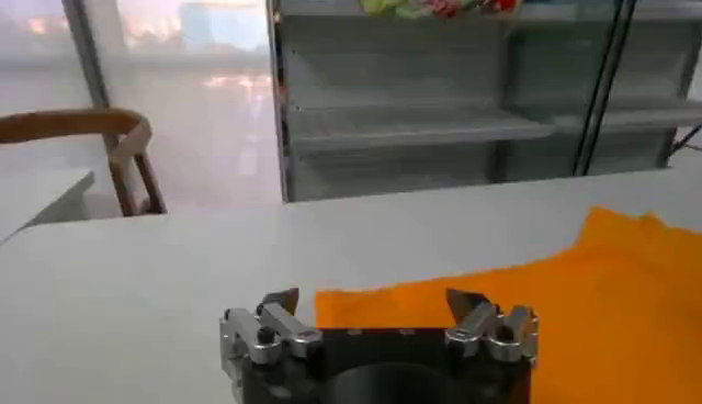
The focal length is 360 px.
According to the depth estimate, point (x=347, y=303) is 12.9 in from the camera.
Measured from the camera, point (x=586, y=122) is 44.4 in away.
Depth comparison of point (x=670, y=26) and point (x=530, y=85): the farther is point (x=670, y=26).
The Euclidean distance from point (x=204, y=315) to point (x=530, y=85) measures 55.4 in.
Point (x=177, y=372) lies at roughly 10.5 in from the camera.
